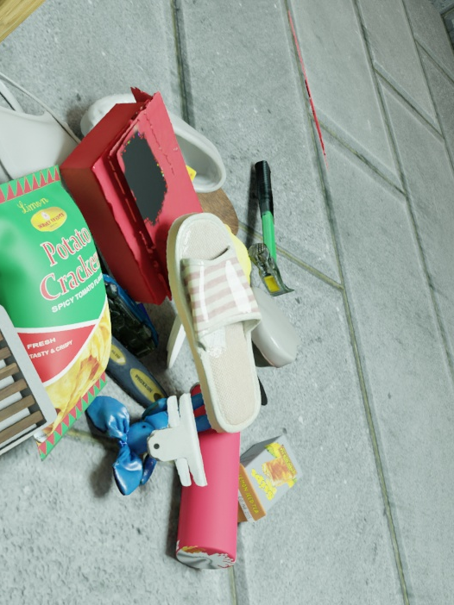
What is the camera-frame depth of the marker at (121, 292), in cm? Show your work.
Edge pixels: (98, 260), (152, 326)
True size across the line of sight: about 10.7 cm
Apparent size = sqrt((152 - 98)^2 + (326 - 260)^2) = 85 px
Focal length: about 790 px
Distance = focal length * true size / apparent size = 790 * 10.7 / 85 = 99.4 cm
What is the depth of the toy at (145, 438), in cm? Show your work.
Edge pixels: (90, 423), (208, 423)
True size across the line of sight: about 13.6 cm
Apparent size = 208 - 90 = 118 px
Distance = focal length * true size / apparent size = 790 * 13.6 / 118 = 91.1 cm
